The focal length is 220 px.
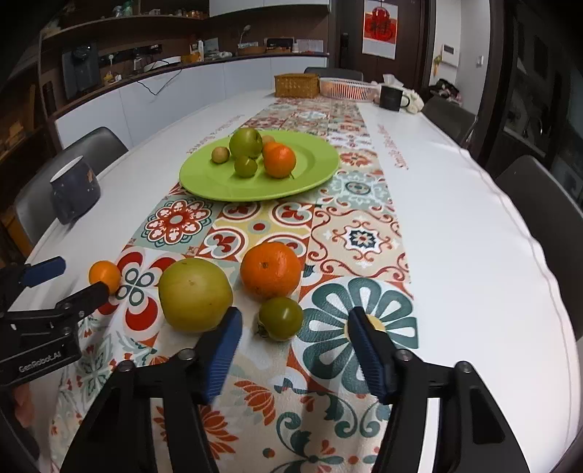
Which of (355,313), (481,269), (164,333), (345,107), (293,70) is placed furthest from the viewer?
(293,70)

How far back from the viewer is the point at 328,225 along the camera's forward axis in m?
0.218

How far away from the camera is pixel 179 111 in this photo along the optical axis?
1.101m

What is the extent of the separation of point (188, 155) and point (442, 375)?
1.436 ft

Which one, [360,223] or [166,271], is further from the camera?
[360,223]

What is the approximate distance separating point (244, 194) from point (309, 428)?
21.0 centimetres

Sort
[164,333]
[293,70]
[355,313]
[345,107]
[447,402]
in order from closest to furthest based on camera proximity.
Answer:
[447,402] < [355,313] < [164,333] < [345,107] < [293,70]

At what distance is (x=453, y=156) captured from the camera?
1.303 feet

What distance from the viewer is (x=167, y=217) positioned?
0.754 feet

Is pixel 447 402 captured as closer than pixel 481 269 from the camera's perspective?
Yes

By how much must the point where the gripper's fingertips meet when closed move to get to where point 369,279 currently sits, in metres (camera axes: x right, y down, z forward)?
(0.059, -0.013, 0.046)

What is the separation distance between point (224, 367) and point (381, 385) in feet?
0.207

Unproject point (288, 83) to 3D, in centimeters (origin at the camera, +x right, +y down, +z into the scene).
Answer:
(-2.4, -63.8, 68.7)

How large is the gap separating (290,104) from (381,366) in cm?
75.6

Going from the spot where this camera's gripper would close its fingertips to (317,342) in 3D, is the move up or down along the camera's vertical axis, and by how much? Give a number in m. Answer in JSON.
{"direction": "down", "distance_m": 0.025}

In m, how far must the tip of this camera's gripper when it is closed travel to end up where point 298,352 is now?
0.031

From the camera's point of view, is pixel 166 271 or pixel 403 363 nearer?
pixel 403 363

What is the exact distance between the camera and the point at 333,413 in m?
0.108

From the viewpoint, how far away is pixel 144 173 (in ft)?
1.044

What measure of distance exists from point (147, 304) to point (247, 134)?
0.247 metres

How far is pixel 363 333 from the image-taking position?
0.092 meters

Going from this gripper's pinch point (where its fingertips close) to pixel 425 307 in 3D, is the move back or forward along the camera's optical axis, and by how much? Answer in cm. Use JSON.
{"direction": "forward", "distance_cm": 2.6}

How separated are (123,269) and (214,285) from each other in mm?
136

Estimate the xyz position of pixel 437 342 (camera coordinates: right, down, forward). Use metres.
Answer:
(0.108, 0.070, 0.134)

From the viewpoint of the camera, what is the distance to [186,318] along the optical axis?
11.5 centimetres

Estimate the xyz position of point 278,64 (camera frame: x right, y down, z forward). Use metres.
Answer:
(-0.135, -1.531, 1.379)

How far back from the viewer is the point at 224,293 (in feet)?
0.422
